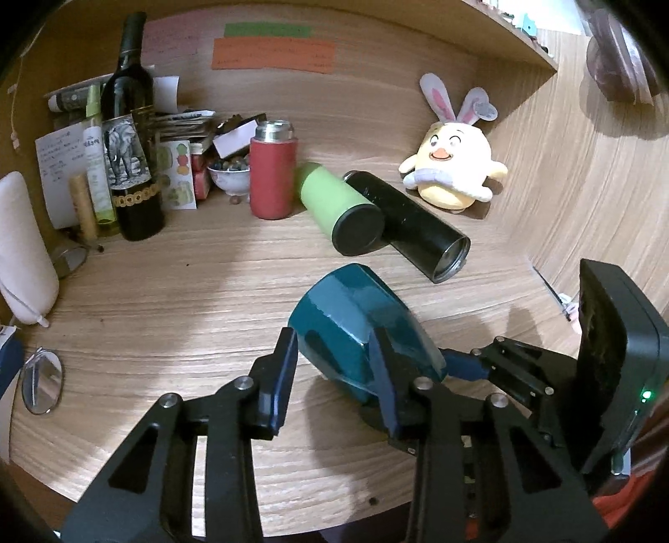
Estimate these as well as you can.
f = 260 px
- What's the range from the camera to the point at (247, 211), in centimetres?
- roughly 34.6 cm
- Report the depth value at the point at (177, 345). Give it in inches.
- roughly 6.7 in
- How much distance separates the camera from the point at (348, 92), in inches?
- roughly 15.2 in
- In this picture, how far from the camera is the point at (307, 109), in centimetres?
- roughly 39.2 cm
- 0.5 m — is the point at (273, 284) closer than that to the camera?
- yes
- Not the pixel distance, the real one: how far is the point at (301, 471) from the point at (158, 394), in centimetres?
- roughly 11.1 cm
